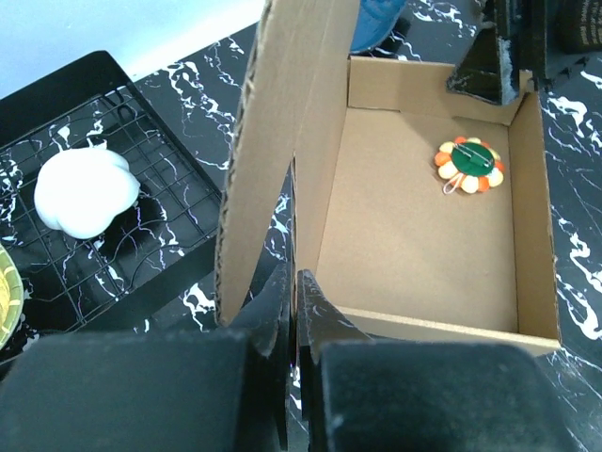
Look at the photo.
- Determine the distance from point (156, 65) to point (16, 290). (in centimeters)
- about 33.2cm
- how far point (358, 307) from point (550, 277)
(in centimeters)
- about 15.1cm
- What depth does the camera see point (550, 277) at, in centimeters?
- about 27.6cm
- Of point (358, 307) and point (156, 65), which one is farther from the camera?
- point (156, 65)
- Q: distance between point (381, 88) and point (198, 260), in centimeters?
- about 26.4cm
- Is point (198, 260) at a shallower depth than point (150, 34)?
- yes
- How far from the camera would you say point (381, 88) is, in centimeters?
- about 39.4cm
